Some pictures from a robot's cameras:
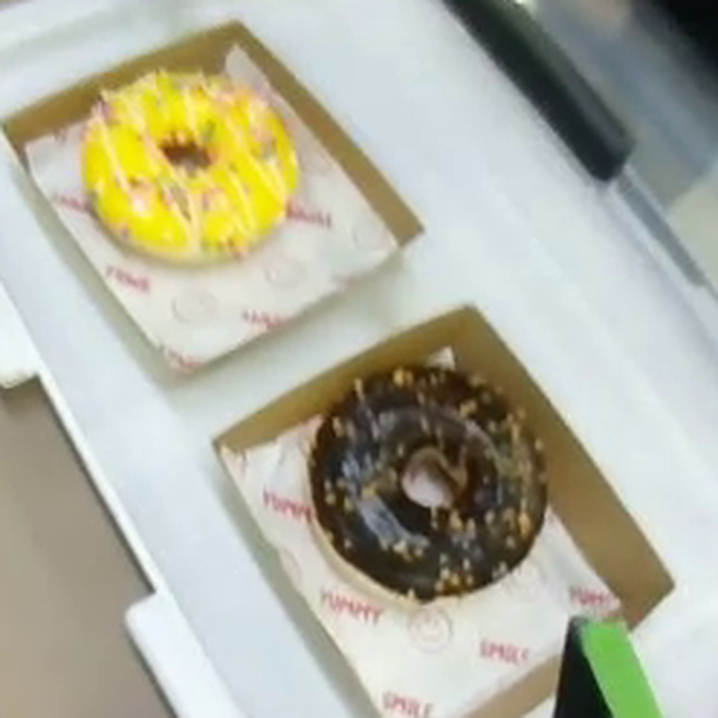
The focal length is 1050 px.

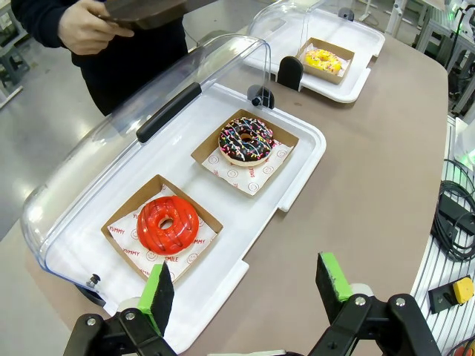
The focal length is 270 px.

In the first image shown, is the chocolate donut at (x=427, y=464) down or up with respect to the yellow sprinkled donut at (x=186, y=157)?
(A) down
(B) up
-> A
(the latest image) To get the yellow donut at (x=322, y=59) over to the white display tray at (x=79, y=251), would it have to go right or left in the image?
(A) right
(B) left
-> B
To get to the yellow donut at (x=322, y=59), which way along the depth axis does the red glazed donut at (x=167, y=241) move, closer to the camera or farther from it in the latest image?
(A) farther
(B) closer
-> A
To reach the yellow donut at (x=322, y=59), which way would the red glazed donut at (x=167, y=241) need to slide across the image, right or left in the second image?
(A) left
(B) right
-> B
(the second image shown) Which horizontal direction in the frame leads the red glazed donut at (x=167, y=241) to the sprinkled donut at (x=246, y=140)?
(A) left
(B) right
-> B
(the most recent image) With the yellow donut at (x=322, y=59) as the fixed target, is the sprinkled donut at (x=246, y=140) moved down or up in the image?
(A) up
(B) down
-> A
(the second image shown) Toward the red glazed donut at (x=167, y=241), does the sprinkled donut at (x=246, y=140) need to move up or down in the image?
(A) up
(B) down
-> B
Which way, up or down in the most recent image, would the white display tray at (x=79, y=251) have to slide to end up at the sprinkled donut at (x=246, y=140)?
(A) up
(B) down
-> A
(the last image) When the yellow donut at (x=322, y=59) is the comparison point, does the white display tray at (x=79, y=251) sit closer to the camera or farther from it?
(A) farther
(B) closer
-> B
